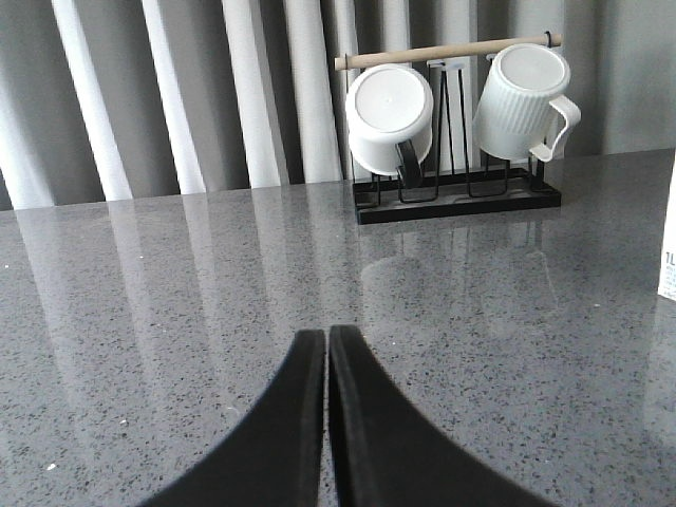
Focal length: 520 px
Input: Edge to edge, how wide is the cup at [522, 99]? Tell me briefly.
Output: Probably around 9.5 cm.
